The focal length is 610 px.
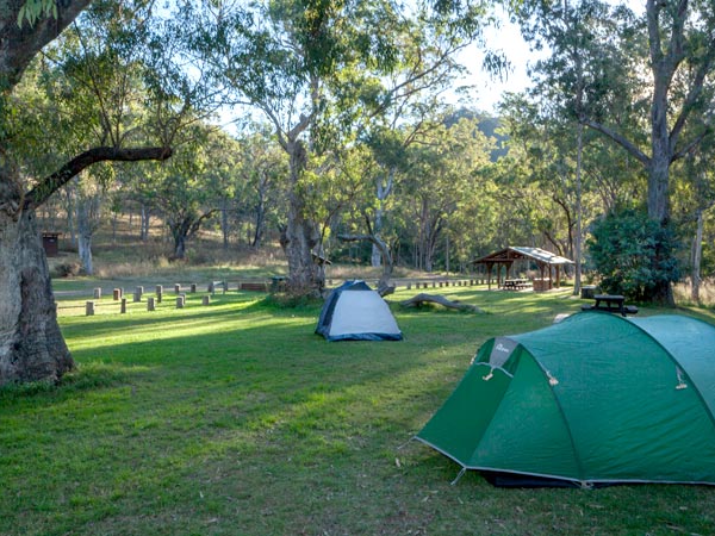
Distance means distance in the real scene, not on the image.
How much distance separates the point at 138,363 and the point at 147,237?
177ft

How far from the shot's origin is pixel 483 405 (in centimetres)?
568

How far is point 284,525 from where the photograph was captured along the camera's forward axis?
4.64m

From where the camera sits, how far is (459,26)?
15.8 metres

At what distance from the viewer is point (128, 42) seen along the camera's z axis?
9.45 meters

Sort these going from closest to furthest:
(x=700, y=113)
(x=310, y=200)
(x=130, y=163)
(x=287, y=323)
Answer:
(x=130, y=163) → (x=287, y=323) → (x=310, y=200) → (x=700, y=113)

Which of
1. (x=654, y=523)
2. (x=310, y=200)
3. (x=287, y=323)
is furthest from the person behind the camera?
(x=310, y=200)

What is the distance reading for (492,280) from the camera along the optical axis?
50165 millimetres

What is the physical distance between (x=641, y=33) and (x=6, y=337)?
26.0 meters

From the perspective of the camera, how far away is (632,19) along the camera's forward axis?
24463 mm

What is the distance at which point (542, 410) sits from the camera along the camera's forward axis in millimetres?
5344

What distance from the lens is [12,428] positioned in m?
7.13

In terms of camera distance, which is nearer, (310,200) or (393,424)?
(393,424)

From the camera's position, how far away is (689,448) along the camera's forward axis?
17.4 feet

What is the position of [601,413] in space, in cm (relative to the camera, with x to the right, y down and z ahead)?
(215, 129, 536)

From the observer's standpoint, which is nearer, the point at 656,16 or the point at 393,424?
the point at 393,424

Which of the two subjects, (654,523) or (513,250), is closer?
(654,523)

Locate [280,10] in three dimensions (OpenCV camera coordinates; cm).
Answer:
(-260, -872, 2059)

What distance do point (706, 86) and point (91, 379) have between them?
28201 millimetres

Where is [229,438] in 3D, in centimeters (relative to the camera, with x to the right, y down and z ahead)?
(-143, 190, 678)

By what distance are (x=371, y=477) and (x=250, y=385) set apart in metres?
4.18

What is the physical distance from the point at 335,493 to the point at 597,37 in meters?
25.2

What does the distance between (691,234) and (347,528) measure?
37.1 meters
